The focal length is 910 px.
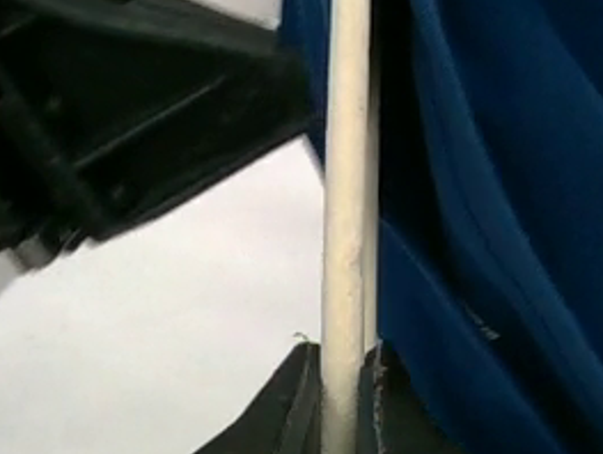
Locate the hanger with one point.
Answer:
(345, 102)

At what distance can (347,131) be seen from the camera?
14.6cm

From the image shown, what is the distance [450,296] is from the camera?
180mm

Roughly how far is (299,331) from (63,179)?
0.42m

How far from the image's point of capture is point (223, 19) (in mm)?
262

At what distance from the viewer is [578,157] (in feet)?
0.66

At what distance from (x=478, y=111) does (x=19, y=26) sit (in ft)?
0.41

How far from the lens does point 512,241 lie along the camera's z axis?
17.4cm

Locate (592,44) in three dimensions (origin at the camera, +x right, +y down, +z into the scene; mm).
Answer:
(68, -42, 206)

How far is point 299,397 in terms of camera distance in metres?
0.12

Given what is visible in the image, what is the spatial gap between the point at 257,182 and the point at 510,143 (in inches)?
24.58

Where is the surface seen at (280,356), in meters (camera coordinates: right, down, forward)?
(-0.014, 0.093, 0.655)

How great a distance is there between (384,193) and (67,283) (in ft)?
2.22

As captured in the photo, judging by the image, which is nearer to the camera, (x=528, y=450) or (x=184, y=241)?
(x=528, y=450)

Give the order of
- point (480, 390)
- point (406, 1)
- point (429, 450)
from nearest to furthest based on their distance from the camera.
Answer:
point (429, 450), point (406, 1), point (480, 390)

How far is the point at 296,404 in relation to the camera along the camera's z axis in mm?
115

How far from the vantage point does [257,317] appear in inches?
27.22

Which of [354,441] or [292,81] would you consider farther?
[292,81]
